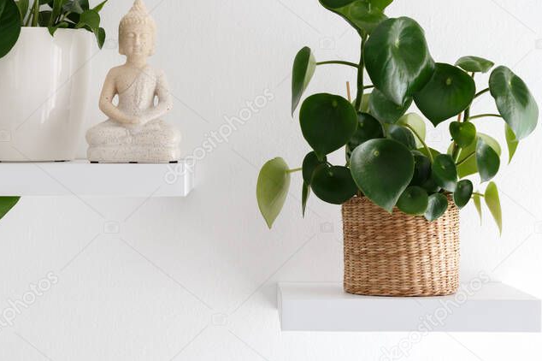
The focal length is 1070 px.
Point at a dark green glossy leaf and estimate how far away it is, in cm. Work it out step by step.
Position in the image: (397, 58)
Edge pixels: (394, 18), (403, 103)
Apparent size = √((403 − 394)² + (103 − 18)²) = 85 px
Physical size ≈ 8.7 cm
Depth = focal length × physical size ÷ apparent size = 1070 × 8.7 ÷ 85 = 109.5 cm
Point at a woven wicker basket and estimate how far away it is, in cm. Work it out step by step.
Position in the image: (398, 251)
Edge pixels: (343, 241), (457, 263)
Apparent size = √((457 − 343)² + (263 − 241)²) = 116 px
Physical size ≈ 13.2 cm
Depth = focal length × physical size ÷ apparent size = 1070 × 13.2 ÷ 116 = 121.8 cm
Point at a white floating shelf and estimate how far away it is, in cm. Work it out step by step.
Position in the image: (406, 311)
Edge pixels: (279, 309), (539, 311)
Apparent size = √((539 − 279)² + (311 − 309)²) = 260 px
Physical size ≈ 28.9 cm
Depth = focal length × physical size ÷ apparent size = 1070 × 28.9 ÷ 260 = 118.9 cm
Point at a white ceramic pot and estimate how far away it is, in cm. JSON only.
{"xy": [31, 97], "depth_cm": 123.0}
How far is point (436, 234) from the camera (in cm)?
121.1
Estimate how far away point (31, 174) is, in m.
1.21
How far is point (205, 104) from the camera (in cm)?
137.4
